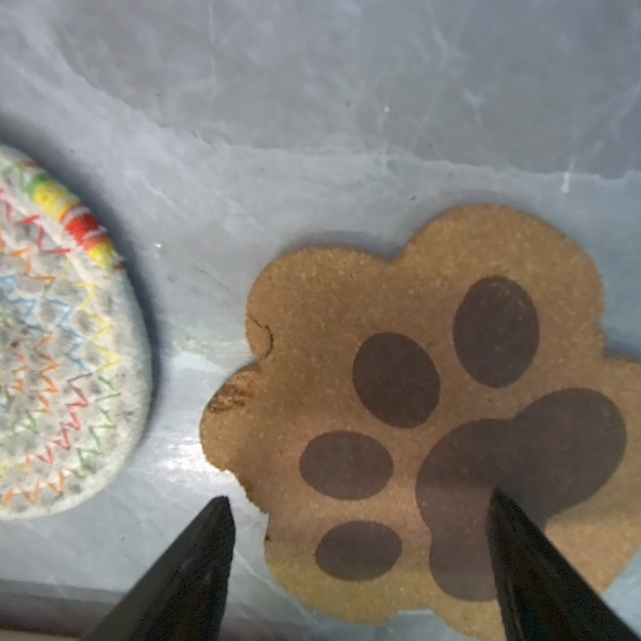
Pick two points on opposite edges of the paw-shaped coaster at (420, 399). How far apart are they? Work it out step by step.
Actual span ≈ 9.8 cm
Opposite edges: (269, 522), (602, 332)
Span in pixels = √((602 − 269)² + (522 − 332)²) = 383 px
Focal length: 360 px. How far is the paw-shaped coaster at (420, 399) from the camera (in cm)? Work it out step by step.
Distance = focal length × actual span / span in pixels = 360 × 9.8 / 383 = 9.2 cm
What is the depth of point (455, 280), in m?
0.081
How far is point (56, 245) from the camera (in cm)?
8.5
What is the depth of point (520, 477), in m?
0.094
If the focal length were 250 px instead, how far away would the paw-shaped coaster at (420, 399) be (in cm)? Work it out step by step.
Distance = focal length × actual span / span in pixels = 250 × 9.8 / 383 = 6.4 cm
